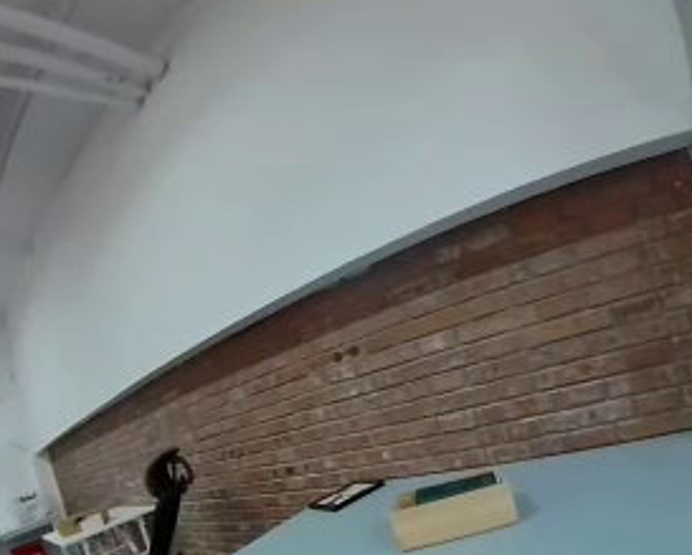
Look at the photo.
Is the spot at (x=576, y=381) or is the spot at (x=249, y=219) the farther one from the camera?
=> the spot at (x=249, y=219)
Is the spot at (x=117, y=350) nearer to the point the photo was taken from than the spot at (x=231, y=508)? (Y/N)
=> N
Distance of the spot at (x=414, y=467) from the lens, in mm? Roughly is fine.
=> 1057 mm
